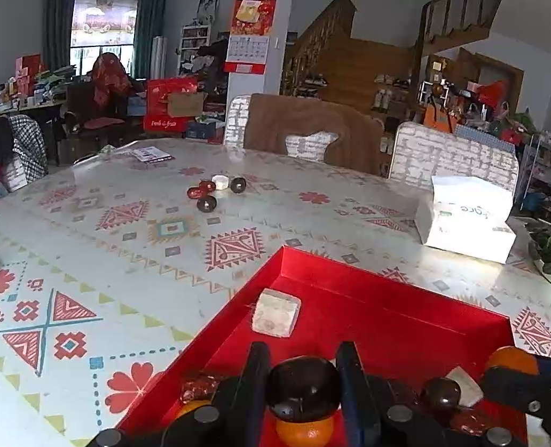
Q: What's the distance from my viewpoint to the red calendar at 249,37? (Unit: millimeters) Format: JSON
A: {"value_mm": 2328}
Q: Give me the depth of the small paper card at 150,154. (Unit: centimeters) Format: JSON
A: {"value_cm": 71.9}
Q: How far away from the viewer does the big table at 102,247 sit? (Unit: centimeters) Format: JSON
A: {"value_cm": 35.2}
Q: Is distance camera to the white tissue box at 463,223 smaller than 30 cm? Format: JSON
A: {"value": false}
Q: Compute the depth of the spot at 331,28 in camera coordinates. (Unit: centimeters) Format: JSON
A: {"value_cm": 378.7}
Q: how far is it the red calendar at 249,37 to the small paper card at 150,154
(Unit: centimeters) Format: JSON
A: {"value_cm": 209.2}
